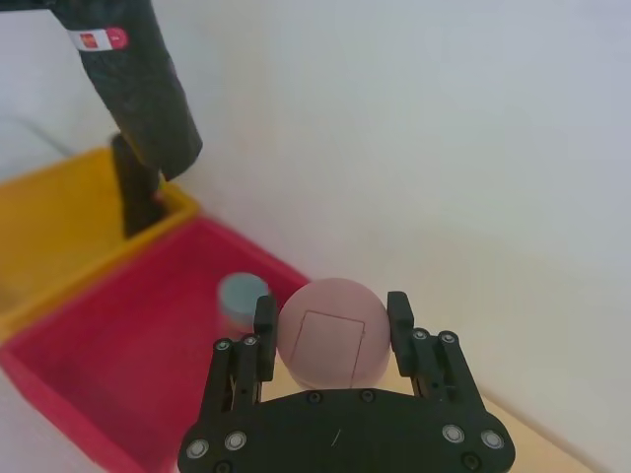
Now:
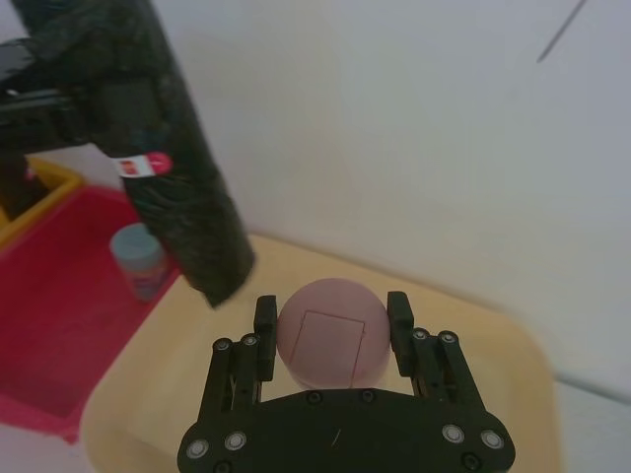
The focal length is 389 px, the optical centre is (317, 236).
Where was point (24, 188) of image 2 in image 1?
[148, 208]
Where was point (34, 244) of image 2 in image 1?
[143, 266]
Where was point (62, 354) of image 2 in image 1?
[140, 384]
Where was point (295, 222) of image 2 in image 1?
hidden
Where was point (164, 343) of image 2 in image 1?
hidden
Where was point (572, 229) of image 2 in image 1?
out of view
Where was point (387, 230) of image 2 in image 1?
[505, 354]
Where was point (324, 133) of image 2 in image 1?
[475, 247]
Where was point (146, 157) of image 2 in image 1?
moved
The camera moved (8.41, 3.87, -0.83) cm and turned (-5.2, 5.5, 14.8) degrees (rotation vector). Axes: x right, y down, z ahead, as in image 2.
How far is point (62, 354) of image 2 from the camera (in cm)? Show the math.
Same point in image 1: (140, 384)
Lens distortion: small
Corrected for the turn = (140, 384) rotated by (5.2, -5.5, -14.8) degrees = (141, 396)
Parallax in x = 141 - 62 = 79 px
Pixels from centre = 141 - 317 = -176 px
Depth = (focal length · move right - pixels from centre · move ahead) / parallax = (389 · 8.41 - (-176) · (-0.83)) / 79 = (3271.49 - 146.08) / 79 = 3125.41 / 79 = 39.6 cm
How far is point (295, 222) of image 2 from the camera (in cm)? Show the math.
Same point in image 1: hidden, so can't triangulate
Estimated depth ≈ 41.7 cm
